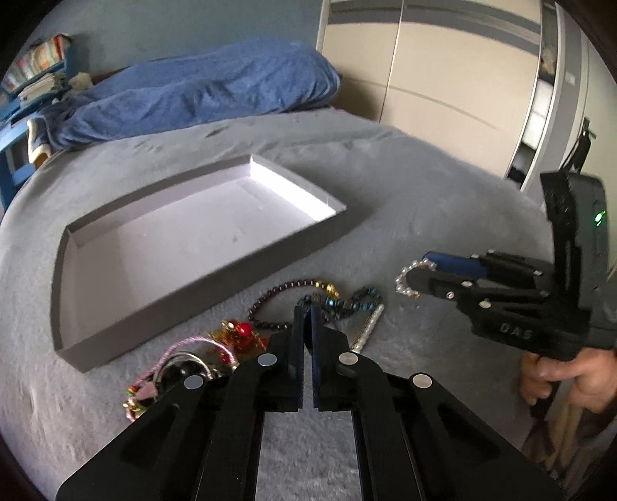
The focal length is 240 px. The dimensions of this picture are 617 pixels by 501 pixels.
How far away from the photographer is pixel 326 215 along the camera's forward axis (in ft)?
0.849

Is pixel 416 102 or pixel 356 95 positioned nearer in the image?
pixel 416 102

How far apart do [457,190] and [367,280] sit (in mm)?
372

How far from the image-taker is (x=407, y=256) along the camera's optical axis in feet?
0.806

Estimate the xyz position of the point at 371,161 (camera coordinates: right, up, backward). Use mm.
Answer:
(131, 196, -459)

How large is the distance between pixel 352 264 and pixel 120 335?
0.209 m

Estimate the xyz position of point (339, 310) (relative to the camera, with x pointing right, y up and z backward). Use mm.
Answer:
(24, -43, -179)

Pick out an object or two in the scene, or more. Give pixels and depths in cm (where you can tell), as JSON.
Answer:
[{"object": "pink cord", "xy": [185, 347]}, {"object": "blue duvet", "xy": [193, 96], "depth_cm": 67.2}, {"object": "shallow grey tray", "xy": [208, 277], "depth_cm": 15.2}, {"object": "dark bead bracelet", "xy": [285, 296]}, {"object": "pearl bar clip", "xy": [368, 327], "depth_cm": 17.3}, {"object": "teal bead bracelet", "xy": [347, 304]}]

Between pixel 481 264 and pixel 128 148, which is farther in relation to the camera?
pixel 128 148

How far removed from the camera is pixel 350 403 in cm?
6.1

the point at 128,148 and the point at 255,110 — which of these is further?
the point at 255,110

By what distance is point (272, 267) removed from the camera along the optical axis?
0.654 ft

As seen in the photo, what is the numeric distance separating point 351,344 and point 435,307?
0.093 metres

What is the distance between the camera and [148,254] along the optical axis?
0.206m

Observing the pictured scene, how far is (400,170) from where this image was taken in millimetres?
442

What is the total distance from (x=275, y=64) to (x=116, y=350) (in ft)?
3.585

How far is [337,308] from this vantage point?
0.180 meters

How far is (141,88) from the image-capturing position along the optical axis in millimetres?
588
